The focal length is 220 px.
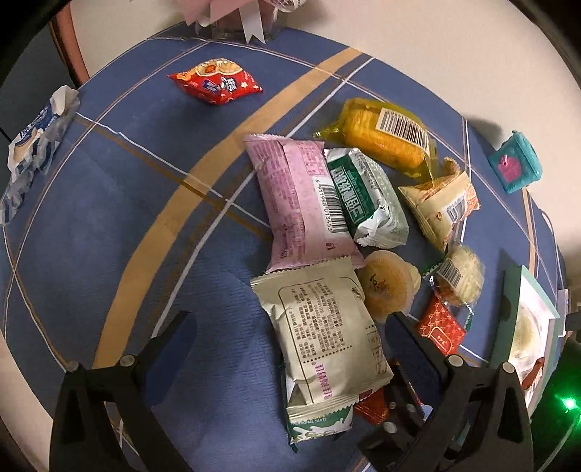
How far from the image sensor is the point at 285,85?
0.202 metres

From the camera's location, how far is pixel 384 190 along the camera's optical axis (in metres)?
0.136

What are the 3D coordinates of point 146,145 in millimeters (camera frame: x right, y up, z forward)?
(-134, 98, 161)

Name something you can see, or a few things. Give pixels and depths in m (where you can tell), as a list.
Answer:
- red chip bag (215, 82): 0.152 m
- green-white packet (367, 200): 0.125 m
- crumpled blue-white wrapper (32, 145)
- yellow cake (384, 136): 0.147 m
- beige biscuit packet (322, 326): 0.108 m
- pink packet (298, 203): 0.126 m

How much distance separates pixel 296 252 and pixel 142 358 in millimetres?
95

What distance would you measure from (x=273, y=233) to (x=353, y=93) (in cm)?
21.2

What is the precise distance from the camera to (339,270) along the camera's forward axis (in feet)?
0.445

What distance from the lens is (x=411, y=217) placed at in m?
0.175

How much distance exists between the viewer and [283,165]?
13.2 centimetres

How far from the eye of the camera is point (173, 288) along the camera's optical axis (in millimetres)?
136

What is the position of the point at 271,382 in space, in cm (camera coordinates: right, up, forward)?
(-1.2, -8.8, 12.9)

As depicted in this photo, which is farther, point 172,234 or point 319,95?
point 319,95

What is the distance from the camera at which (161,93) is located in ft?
0.595

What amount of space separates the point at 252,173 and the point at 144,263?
4.21 inches

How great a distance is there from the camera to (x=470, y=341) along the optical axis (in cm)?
15.4

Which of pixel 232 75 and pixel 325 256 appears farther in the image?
pixel 232 75

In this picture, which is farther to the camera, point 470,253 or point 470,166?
point 470,166

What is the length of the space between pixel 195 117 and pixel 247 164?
0.273 ft
